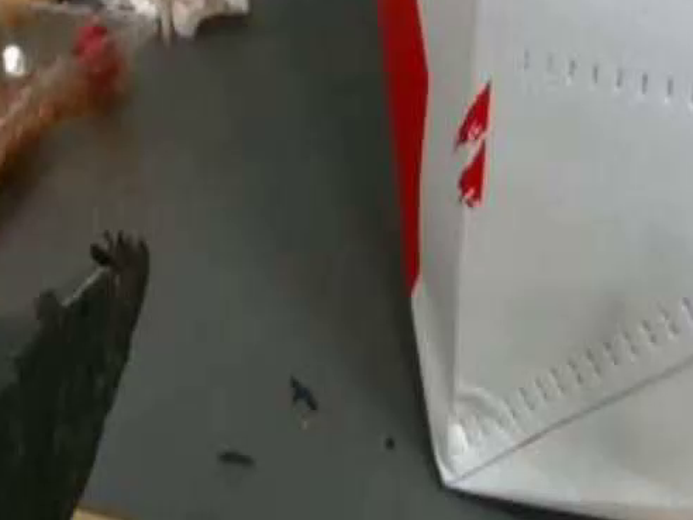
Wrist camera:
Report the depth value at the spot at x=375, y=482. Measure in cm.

19.9 cm

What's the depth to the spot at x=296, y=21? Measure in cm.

41.4 cm

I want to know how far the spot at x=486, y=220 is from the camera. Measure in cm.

16.3 cm

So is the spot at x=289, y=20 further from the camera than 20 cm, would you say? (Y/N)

Y

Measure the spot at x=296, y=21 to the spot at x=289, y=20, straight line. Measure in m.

0.004 m

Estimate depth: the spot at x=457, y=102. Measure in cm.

15.9 cm

